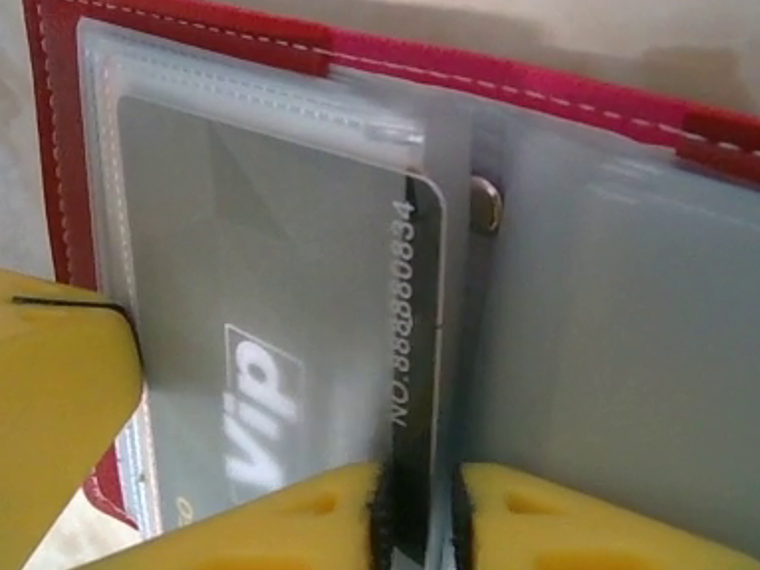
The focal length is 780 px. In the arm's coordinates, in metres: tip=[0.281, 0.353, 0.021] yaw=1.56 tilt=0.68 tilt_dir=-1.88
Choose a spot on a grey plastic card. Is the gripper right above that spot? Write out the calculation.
Grey plastic card: pixel (262, 286)
Where the gripper would land: (424, 500)
Offset right in the image ~ -0.021 m
Offset up in the image ~ 0.023 m
Image right, in the arm's axes = (cos(yaw), sin(yaw)) = (cos(1.56), sin(1.56)) = (0.011, 1.000)
Image up, in the arm's axes = (-sin(yaw), cos(yaw)) = (-1.000, 0.011)
Move = offset right * image right + offset up * image up = -0.021 * (0.011, 1.000) + 0.023 * (-1.000, 0.011) = (-0.023, -0.021) m
Target = tip + move = (0.281, 0.353) + (-0.023, -0.021) = (0.258, 0.332) m
Distance to move = sqrt((-0.023)**2 + (-0.021)**2) = 0.031 m
Lined up (within 0.02 m)? 0.031 >= 0.02, so no
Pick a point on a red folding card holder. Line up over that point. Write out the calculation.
Red folding card holder: pixel (183, 18)
Where the gripper would land: (424, 500)
Offset right in the image ~ -0.042 m
Offset up in the image ~ 0.056 m
Image right, in the arm's axes = (cos(yaw), sin(yaw)) = (cos(1.56), sin(1.56)) = (0.011, 1.000)
Image up, in the arm's axes = (-sin(yaw), cos(yaw)) = (-1.000, 0.011)
Move = offset right * image right + offset up * image up = -0.042 * (0.011, 1.000) + 0.056 * (-1.000, 0.011) = (-0.056, -0.041) m
Target = tip + move = (0.281, 0.353) + (-0.056, -0.041) = (0.225, 0.312) m
Distance to move = sqrt((-0.056)**2 + (-0.041)**2) = 0.069 m
Lined up before the move (within 0.02 m)? 0.069 >= 0.02, so no
